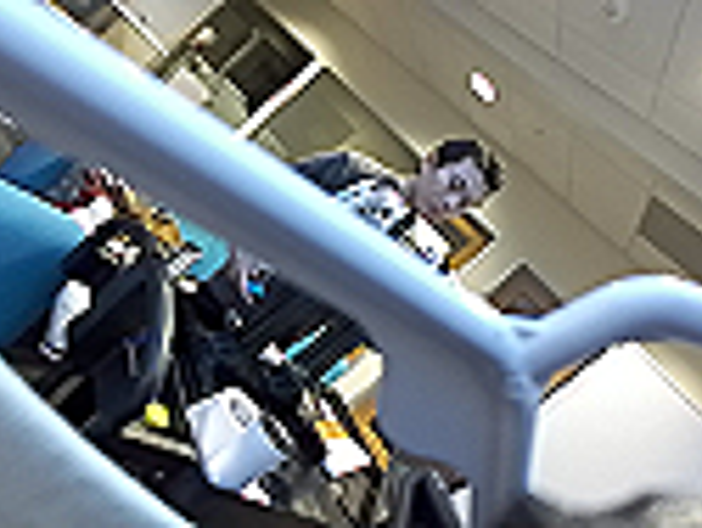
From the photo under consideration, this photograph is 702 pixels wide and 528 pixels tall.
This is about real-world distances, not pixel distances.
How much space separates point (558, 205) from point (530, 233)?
282 mm

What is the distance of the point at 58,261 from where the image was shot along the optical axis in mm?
1040

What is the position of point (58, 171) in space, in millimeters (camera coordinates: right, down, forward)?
(-986, -313, 1707)

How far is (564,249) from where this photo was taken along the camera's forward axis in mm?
3496

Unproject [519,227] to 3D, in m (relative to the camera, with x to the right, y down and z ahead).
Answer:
(1.205, -0.260, 3.607)

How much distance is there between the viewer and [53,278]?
1039mm

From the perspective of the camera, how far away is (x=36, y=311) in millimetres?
1042

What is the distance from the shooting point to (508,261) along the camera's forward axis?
357.5cm

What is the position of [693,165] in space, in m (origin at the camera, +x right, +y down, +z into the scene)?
(1.618, -0.464, 2.375)

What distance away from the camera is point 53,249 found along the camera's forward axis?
40.51 inches

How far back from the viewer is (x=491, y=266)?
3600 millimetres

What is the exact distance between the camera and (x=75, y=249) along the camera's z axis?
102.1 cm

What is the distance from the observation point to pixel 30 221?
99.4cm
